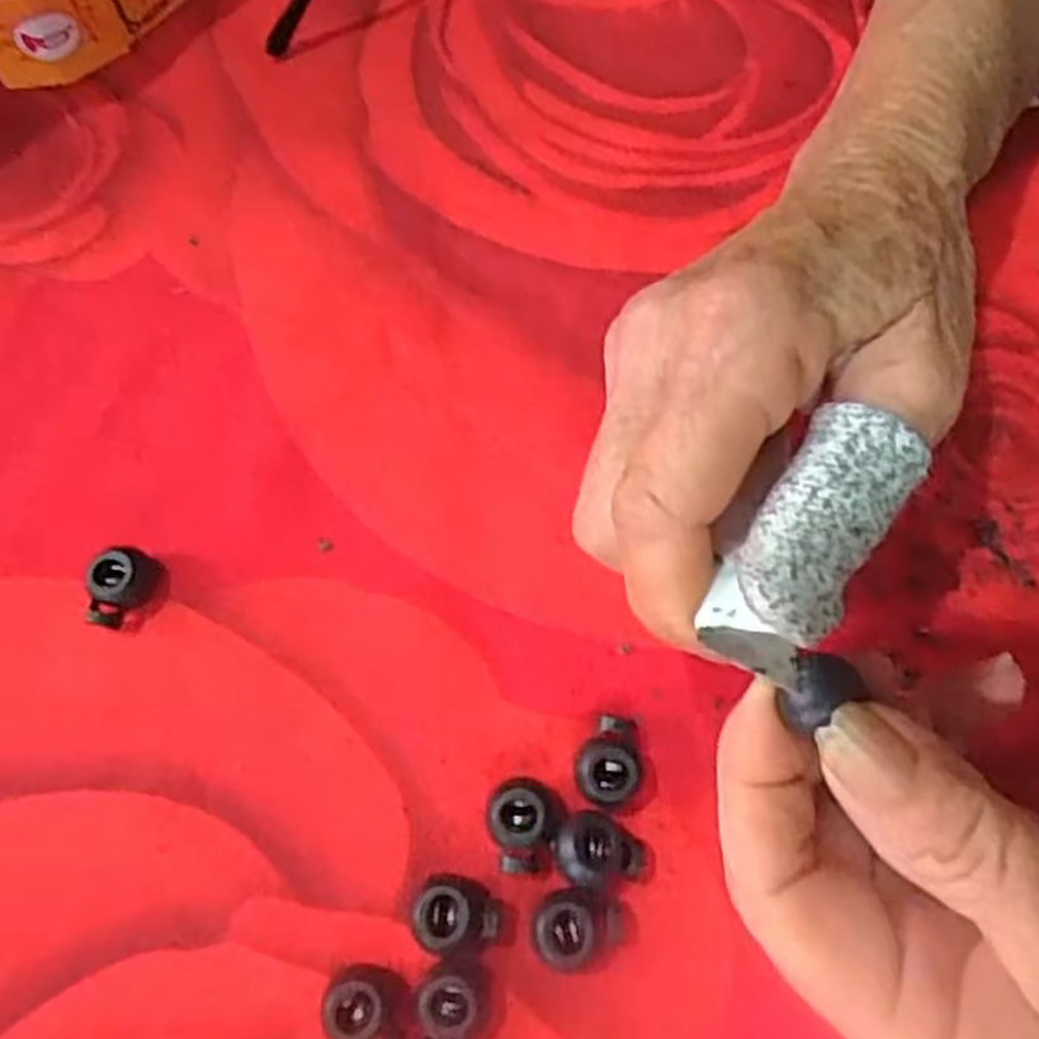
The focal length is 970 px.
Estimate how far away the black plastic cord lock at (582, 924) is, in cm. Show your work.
Edges: (530, 927), (624, 927)
Physical size ≈ 2.0 cm
Apparent size = 624 − 530 = 94 px
Depth = focal length × physical size / apparent size = 970 × 2.0 / 94 = 20.6 cm
